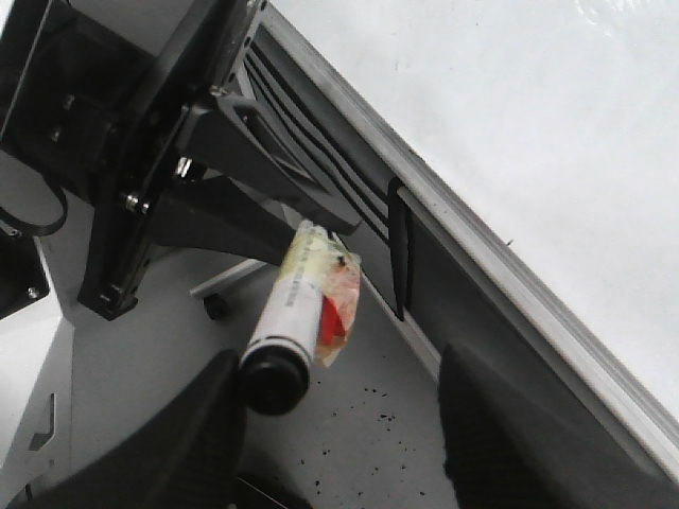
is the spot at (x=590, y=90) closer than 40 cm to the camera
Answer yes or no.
yes
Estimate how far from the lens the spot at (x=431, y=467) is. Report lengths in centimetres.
The spot at (x=431, y=467) is at a depth of 101.6 cm.
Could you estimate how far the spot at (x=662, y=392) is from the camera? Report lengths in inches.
The camera sees the spot at (x=662, y=392) at a depth of 9.0 in.
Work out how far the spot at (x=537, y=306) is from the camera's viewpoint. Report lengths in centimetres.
From the viewpoint of this photo, the spot at (x=537, y=306) is 26.6 cm away.
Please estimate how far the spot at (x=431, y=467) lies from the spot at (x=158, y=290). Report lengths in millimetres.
In the real scene, the spot at (x=431, y=467) and the spot at (x=158, y=290) are separated by 794 mm, point to point.
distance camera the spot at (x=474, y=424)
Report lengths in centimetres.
Seen from the camera, the spot at (x=474, y=424) lies at a depth of 9.0 cm.
